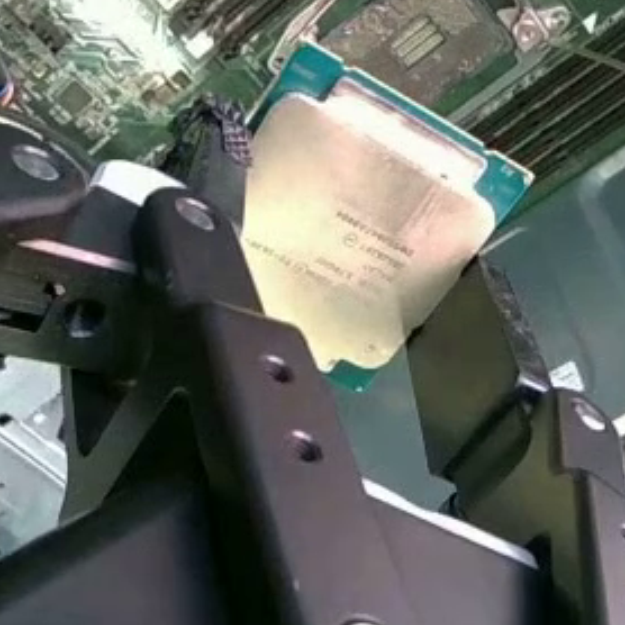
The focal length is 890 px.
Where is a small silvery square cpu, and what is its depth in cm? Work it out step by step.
Location: (369, 223)
Endpoints: (252, 157), (450, 285)
Apparent size = √((450 − 252)² + (285 − 157)²) = 236 px
Actual size ≈ 4.2 cm
Distance from the camera = focal length × actual size / apparent size = 890 × 4.2 / 236 = 15.8 cm
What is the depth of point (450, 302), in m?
0.16
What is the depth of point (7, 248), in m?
0.10
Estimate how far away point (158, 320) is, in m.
0.10
